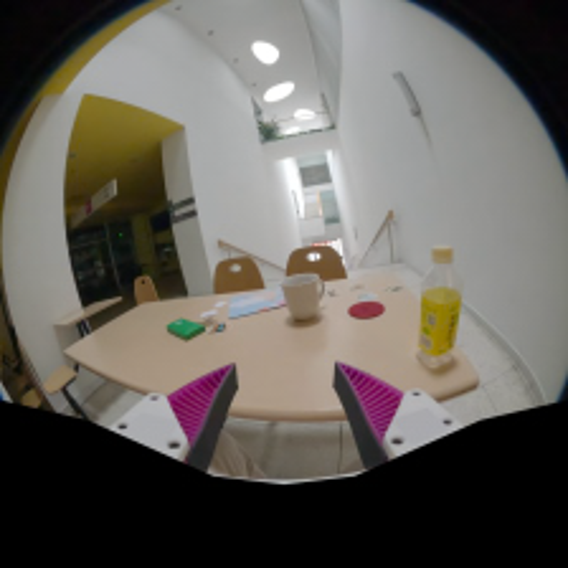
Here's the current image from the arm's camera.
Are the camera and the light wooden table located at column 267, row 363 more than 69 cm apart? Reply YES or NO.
NO.

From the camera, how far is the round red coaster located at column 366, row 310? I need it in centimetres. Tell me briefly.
Close to 48.5 cm.

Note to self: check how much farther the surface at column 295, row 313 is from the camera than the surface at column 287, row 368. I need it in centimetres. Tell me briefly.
Around 16.3 cm deeper.

